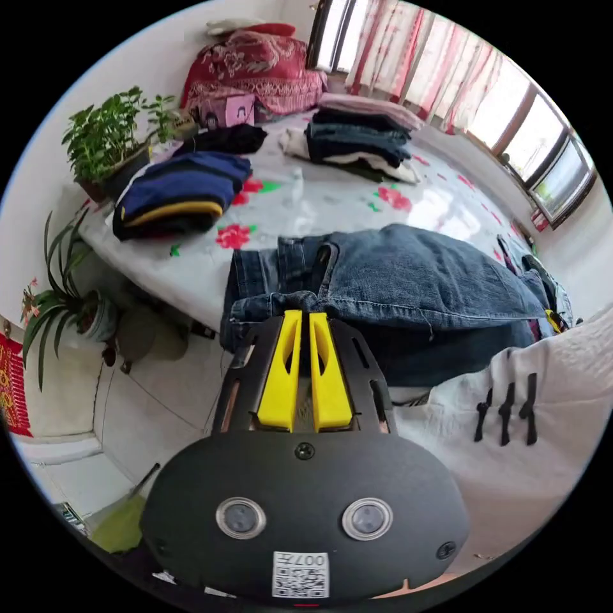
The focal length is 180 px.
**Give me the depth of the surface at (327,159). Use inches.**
~19.5 in

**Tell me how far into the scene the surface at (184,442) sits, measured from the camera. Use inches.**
~33.1 in

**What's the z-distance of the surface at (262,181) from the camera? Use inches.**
~17.6 in

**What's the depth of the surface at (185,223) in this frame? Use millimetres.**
~288 mm

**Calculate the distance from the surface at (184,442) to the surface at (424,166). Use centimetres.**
~237.0 cm

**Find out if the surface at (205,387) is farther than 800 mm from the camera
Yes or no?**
yes

